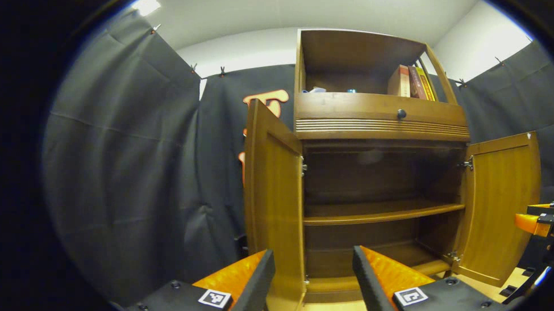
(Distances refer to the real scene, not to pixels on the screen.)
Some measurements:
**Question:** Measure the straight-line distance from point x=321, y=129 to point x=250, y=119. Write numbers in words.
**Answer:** Twenty-eight centimetres

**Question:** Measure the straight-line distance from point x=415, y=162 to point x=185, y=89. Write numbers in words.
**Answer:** One hundred thirty-eight centimetres

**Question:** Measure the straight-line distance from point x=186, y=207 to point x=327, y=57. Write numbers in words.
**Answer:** One hundred fifteen centimetres

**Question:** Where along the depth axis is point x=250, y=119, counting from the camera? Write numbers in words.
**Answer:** Twenty-one centimetres

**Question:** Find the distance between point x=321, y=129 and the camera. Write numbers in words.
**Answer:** Forty-five centimetres

